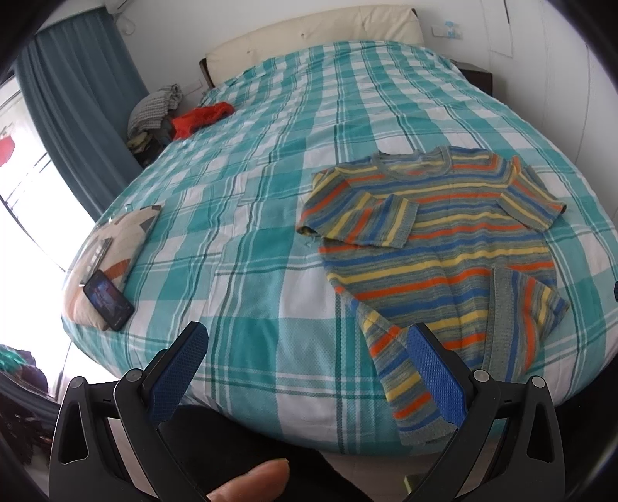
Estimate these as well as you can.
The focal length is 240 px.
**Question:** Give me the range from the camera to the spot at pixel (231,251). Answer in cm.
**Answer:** Roughly 39.6 centimetres.

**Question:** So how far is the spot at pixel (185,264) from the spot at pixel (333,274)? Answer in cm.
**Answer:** Roughly 28.7 centimetres.

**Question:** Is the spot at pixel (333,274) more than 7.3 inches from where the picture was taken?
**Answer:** Yes.

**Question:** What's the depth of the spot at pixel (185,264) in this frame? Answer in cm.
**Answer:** Roughly 41.1 centimetres.

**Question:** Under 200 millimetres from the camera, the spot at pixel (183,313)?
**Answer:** No.

